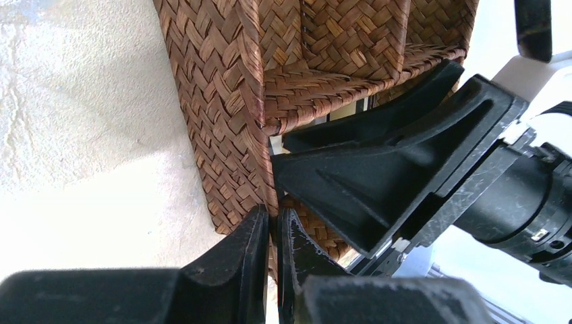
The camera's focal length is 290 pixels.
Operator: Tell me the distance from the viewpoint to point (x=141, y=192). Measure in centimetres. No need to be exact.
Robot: 17 cm.
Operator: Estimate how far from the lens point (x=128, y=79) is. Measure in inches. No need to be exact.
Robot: 6 in.
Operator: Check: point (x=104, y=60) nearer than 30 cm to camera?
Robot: Yes.
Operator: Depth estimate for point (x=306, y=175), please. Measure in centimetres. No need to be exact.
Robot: 16 cm.
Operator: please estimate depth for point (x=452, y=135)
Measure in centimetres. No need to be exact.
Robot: 13 cm.
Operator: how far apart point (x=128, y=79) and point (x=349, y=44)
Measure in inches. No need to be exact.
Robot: 5 in.
